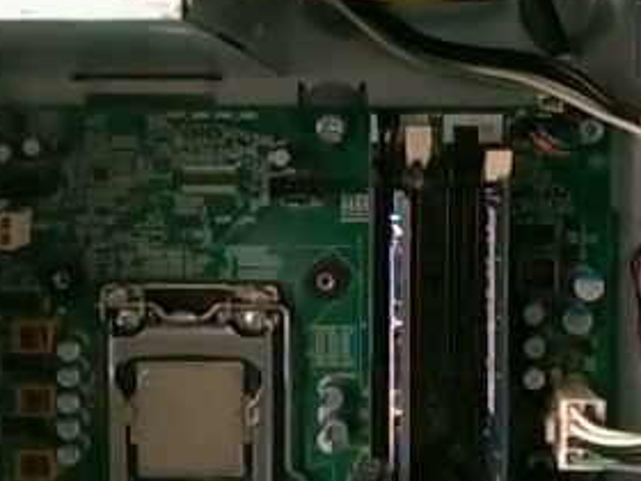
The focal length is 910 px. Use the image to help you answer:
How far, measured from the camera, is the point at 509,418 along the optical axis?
25.2cm

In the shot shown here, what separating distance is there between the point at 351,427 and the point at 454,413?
0.031 metres

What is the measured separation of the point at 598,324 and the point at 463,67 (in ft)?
0.264

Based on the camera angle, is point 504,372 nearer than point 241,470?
Yes

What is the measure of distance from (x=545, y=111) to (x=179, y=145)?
103mm

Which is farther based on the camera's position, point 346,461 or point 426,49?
point 346,461

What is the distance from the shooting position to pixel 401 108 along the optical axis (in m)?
0.254

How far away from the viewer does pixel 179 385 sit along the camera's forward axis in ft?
0.847

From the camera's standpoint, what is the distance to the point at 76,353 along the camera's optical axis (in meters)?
0.256

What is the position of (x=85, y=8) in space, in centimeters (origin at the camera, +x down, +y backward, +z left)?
(-2.9, -11.2, 2.9)

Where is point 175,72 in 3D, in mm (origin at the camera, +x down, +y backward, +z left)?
(-47, -253, 41)

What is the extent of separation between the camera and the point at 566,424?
237 millimetres

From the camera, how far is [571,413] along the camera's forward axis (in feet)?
0.775

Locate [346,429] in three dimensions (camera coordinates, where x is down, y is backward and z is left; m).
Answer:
(0.051, -0.256, -0.007)

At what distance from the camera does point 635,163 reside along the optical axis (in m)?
0.259

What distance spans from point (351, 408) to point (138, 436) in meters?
0.060

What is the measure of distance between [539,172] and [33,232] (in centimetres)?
14.4

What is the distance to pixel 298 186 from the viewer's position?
252 mm

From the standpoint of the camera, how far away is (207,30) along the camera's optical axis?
12.9 cm

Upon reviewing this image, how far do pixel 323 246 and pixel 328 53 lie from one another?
55mm
